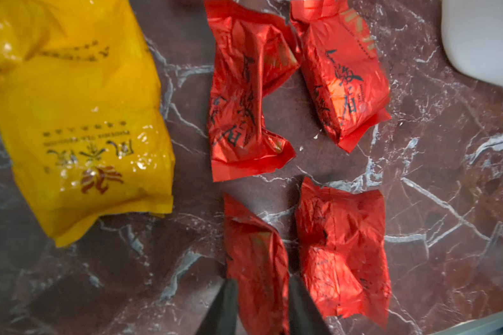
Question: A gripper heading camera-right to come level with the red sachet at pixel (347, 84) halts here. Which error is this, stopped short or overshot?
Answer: Stopped short

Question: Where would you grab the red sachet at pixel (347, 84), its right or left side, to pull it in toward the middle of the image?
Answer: Left

